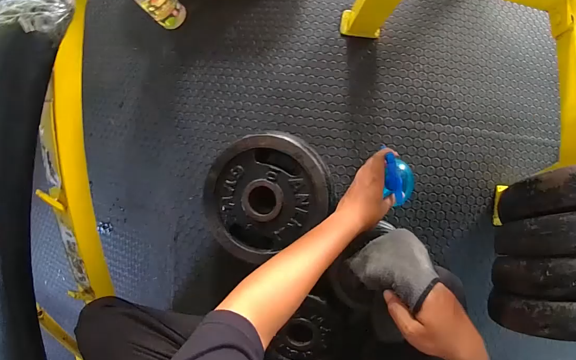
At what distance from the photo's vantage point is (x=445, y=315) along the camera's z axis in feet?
1.030

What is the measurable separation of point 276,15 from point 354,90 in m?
0.267

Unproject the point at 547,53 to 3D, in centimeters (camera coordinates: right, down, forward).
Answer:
(66.4, -31.1, 58.7)

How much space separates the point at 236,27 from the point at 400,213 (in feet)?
1.902

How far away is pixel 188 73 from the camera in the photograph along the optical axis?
2.443ft

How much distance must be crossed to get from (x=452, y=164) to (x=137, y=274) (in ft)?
2.705

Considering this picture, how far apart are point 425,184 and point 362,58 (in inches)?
12.29

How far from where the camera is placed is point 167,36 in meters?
0.757

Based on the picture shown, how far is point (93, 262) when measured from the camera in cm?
52.6

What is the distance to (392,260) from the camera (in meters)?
0.371

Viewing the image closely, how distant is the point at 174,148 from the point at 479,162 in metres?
0.711

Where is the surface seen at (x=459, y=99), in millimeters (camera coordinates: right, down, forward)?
(381, -173, 633)

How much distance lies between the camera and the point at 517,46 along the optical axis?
60.1 cm

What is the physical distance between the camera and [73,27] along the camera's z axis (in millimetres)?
371

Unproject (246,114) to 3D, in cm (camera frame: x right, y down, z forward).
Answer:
(-9.5, -14.5, 71.8)

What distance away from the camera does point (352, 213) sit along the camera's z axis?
0.480 meters

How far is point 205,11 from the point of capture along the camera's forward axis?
72.7 cm
